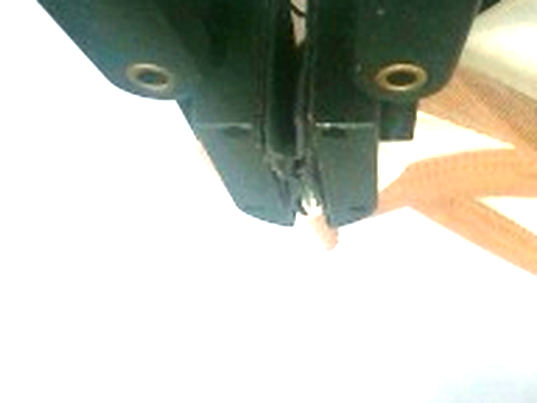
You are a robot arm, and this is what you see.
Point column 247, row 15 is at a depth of 8.2 centimeters.
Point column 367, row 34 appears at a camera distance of 6.5 centimeters.
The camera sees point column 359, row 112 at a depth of 8.0 centimeters.
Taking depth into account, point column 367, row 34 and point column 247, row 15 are 2.3 centimeters apart.
